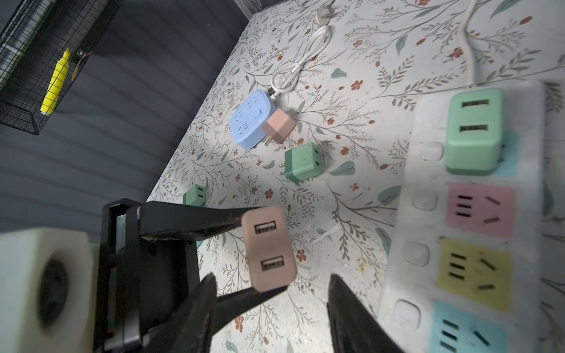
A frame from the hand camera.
Question: As the image shows it, is the teal socket block at (x=475, y=115) left or right of the green plug at (x=303, y=158)?
Answer: right

Question: gripper left or right of the white power strip at (x=462, y=303)?
Answer: left

Question: Hey, can you tell me whether the white power strip at (x=462, y=303) is closer to the camera or farther from it than the green plug at (x=303, y=158)?
Answer: closer

Question: Which vertical direction in the frame gets the green plug at (x=303, y=158) over to the white power strip at (x=462, y=303)?
Answer: down

Question: Can you tell whether the teal socket block at (x=475, y=115) is farther from the camera or closer to it than the green plug at (x=303, y=158)?
Answer: closer

